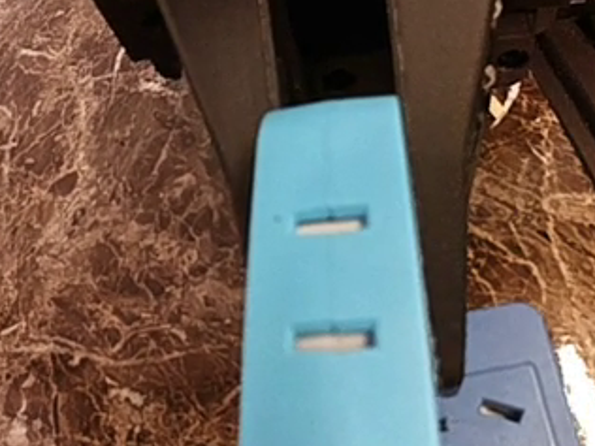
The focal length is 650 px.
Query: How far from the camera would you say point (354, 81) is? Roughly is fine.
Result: Approx. 0.14 m.
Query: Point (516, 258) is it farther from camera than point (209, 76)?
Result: Yes.
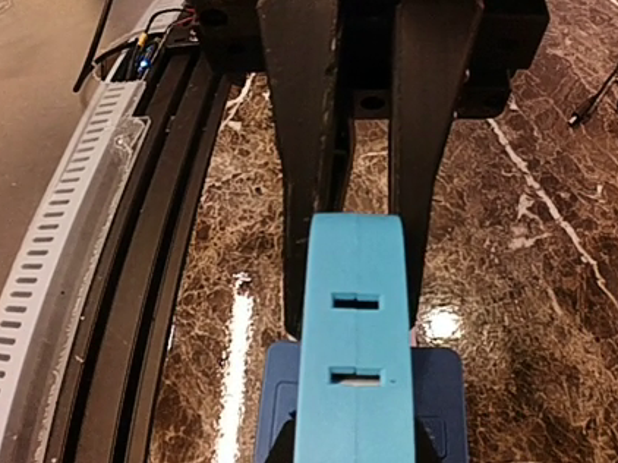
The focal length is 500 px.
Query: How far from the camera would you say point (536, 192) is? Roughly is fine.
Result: Approx. 0.29 m.
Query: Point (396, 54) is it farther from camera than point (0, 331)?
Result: No.
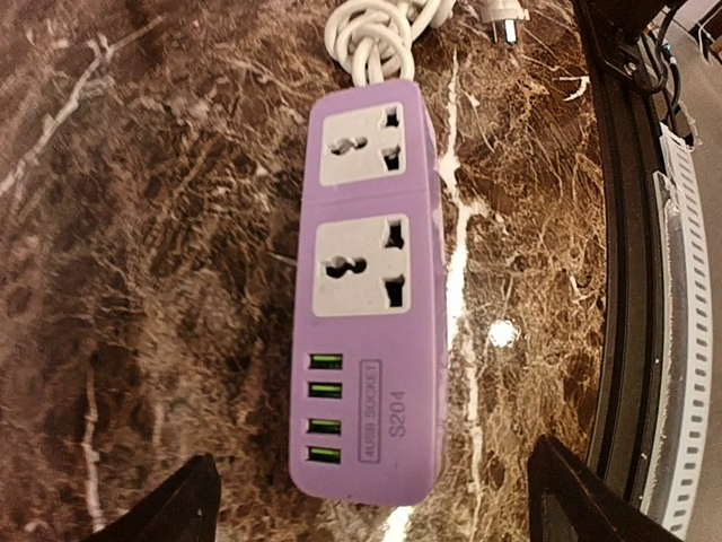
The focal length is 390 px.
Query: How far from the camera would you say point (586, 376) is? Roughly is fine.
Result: Approx. 0.17 m.
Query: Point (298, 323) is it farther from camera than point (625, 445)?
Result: No.
